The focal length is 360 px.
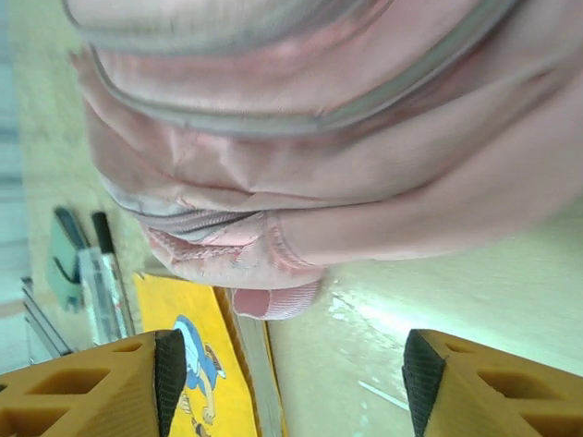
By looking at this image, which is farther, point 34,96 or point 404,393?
point 34,96

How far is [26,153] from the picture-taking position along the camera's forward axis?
51.1 cm

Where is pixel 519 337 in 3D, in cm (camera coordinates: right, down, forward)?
(7.9, 4.1, 12.4)

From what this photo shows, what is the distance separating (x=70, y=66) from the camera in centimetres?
35.2

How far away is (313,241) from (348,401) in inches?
3.69

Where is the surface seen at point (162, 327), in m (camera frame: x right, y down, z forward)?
(-0.099, 0.083, 0.276)

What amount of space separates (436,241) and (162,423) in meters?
0.096

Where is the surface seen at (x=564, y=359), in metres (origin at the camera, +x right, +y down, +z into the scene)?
(0.089, 0.046, 0.116)

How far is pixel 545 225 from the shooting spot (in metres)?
0.114

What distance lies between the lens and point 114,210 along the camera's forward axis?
0.335 meters

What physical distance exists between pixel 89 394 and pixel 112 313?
323mm

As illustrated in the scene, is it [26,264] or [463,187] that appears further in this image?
[26,264]

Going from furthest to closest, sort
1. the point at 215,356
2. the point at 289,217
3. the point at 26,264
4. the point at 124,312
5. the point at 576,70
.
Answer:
1. the point at 26,264
2. the point at 124,312
3. the point at 215,356
4. the point at 289,217
5. the point at 576,70

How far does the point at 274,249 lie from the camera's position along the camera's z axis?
5.78 inches

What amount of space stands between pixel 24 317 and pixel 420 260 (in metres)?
0.712

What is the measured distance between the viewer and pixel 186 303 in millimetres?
237

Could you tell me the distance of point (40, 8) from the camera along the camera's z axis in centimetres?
39.1

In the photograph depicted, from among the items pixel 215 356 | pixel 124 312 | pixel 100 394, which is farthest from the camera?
pixel 124 312

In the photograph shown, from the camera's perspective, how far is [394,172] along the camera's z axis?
0.123 metres

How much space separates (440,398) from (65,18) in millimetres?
436

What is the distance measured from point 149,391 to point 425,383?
0.197 feet

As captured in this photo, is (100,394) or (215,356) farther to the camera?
(215,356)

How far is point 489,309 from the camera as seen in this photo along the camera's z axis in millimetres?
129
